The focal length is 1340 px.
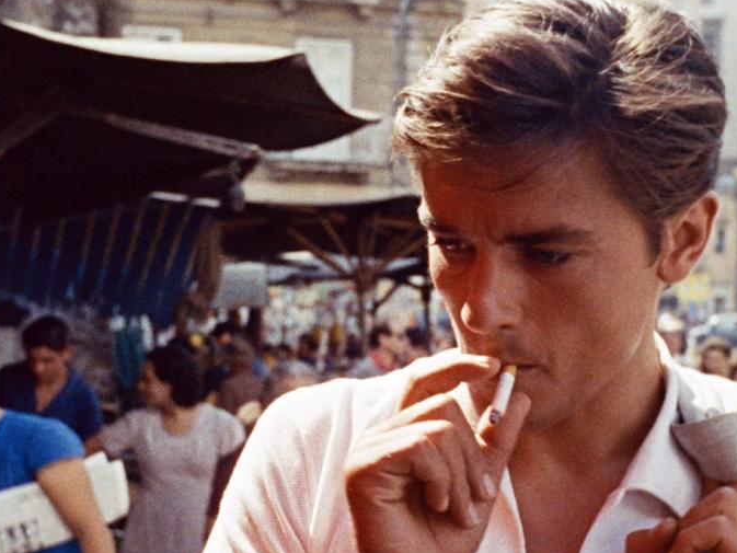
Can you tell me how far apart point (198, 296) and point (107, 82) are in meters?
5.89

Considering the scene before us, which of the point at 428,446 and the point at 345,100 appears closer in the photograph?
the point at 428,446

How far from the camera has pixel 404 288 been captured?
31464 millimetres

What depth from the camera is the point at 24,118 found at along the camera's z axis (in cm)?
578

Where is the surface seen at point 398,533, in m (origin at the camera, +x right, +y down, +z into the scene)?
(0.03, 0.26, 1.34)

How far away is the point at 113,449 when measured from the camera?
5.60 meters

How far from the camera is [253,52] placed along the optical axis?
5.36 meters

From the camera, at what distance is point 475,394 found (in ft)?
4.99

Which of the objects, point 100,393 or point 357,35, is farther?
point 357,35

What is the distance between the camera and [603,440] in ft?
5.54

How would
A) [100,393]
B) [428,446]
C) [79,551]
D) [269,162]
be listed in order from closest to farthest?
[428,446]
[79,551]
[100,393]
[269,162]

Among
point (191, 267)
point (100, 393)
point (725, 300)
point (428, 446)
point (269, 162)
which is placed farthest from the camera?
point (725, 300)

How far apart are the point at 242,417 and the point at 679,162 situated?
544cm

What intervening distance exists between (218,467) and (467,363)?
171 inches

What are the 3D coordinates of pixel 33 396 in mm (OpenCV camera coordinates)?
(-1601, 576, 6413)

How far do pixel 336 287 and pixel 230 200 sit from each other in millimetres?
20287

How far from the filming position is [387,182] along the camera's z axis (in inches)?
1123

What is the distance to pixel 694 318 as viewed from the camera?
4722 centimetres

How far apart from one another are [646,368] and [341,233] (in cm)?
1085

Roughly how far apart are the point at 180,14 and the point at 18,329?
57.1ft

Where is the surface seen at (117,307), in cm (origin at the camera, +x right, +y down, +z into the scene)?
(-249, 31, 1335)

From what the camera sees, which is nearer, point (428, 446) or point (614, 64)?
point (428, 446)

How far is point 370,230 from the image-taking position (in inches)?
473
